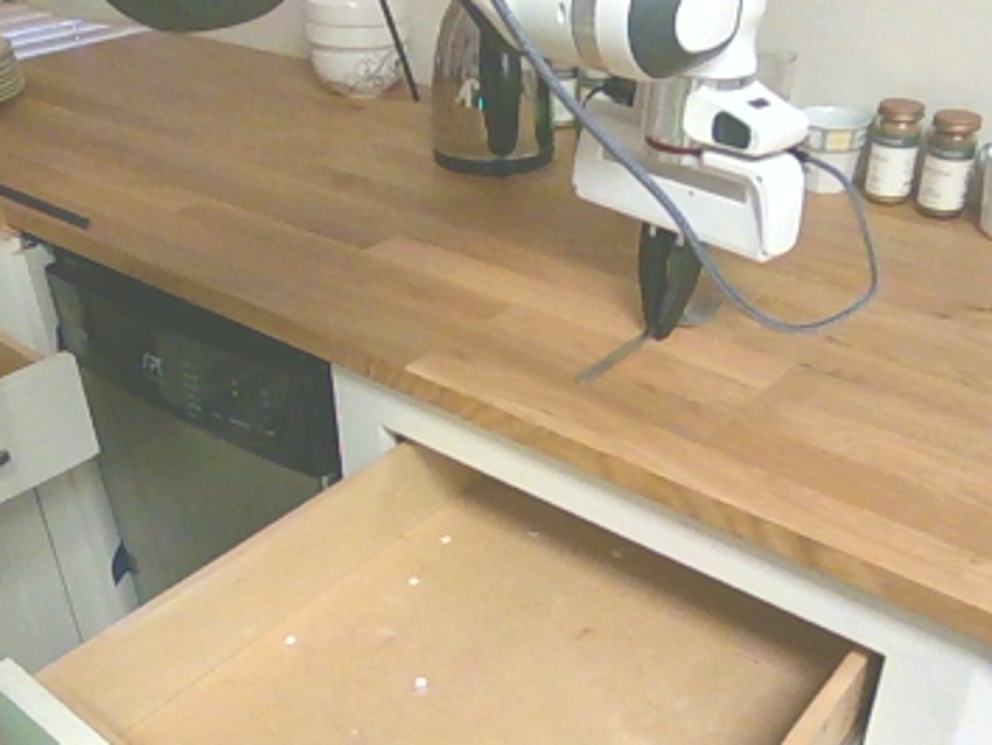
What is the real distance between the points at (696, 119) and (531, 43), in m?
0.130
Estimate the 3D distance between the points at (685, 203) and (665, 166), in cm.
3.3
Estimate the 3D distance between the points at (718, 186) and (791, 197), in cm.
5.5
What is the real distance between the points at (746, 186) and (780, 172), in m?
0.026
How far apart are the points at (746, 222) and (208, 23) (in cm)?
49.5
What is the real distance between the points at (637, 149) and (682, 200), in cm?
5.7
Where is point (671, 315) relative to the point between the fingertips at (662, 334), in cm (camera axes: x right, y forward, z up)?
0.3, -2.6, 1.4
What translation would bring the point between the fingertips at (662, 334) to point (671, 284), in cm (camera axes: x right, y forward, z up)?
0.1, -3.8, 3.8
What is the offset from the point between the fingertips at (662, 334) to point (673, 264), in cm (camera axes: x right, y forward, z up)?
0.1, -4.7, 5.2
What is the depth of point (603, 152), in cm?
87.8
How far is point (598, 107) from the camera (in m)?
0.883
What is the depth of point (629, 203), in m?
0.872
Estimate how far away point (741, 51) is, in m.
0.770
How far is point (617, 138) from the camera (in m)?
0.860
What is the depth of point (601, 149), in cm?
87.9
